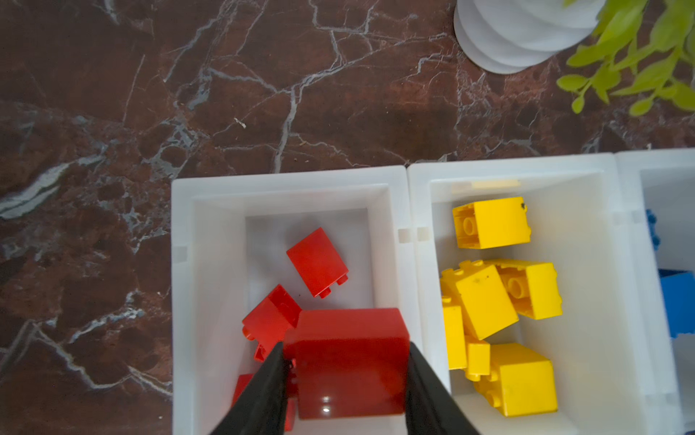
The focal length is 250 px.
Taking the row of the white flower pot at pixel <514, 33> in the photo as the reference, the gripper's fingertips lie below it.
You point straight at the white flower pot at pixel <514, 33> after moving 12.4 cm right and 11.9 cm up.
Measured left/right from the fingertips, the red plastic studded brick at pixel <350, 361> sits 0.2 cm right.
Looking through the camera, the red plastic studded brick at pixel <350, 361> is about 8.1 cm away.
